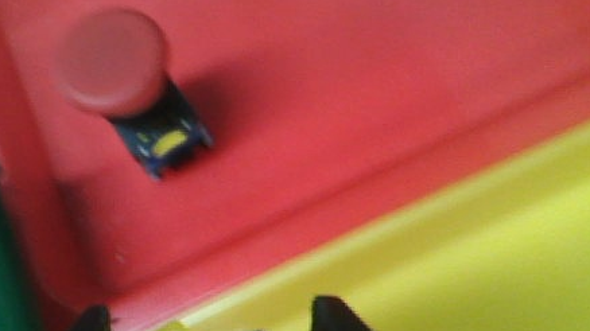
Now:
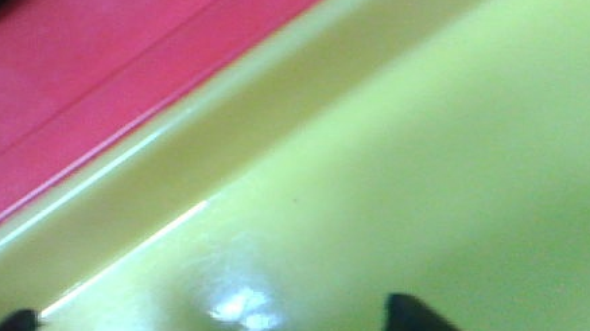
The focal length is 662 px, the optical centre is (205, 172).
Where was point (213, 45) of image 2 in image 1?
[337, 225]
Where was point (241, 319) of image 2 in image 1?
out of view
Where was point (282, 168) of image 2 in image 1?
[364, 308]
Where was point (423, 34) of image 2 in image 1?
[471, 237]
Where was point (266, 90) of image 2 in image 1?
[365, 258]
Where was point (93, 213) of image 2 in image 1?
[240, 317]
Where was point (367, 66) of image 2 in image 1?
[431, 251]
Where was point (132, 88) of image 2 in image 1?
[281, 242]
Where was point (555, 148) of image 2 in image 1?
[552, 329]
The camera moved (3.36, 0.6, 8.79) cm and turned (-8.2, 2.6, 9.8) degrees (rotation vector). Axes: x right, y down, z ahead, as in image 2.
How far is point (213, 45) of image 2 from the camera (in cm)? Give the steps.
In image 1: (337, 225)
Lens distortion: small
Corrected for the turn = (337, 225) rotated by (8.2, -2.6, -9.8) degrees = (305, 110)
Parallax in x = 305 - 213 = 92 px
Pixels from centre = 305 - 205 = 100 px
Depth = (focal length * move right - pixels from centre * move ahead) / parallax = (662 * 3.36 - 100 * 8.79) / 92 = (2224.32 - 879) / 92 = 1345.32 / 92 = 14.6 cm
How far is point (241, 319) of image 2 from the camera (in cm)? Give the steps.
In image 1: out of view, so can't triangulate
Estimated depth ~ 16.6 cm
